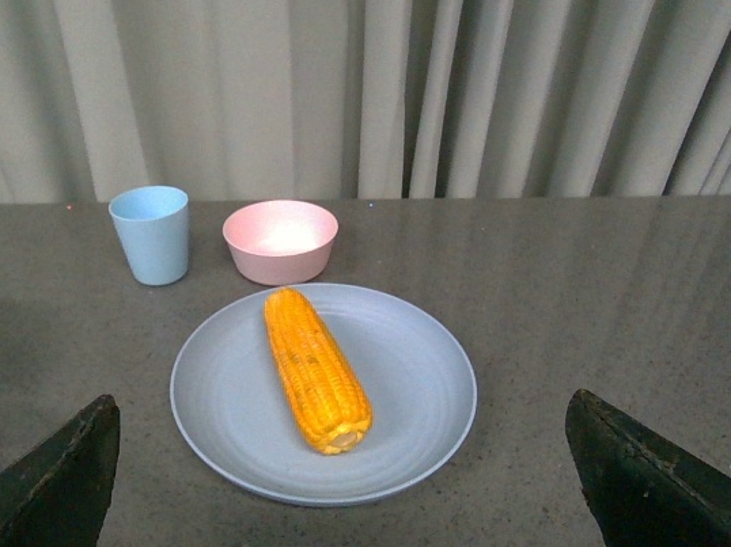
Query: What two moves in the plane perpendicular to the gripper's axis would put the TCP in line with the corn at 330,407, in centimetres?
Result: Right: 1.4cm, then down: 17.5cm.
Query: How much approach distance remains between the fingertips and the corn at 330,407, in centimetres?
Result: 18.9cm.
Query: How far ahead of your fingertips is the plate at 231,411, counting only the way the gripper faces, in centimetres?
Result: 22.3cm.
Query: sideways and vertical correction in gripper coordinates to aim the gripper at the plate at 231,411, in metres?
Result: Left: 0.057m, then down: 0.211m.
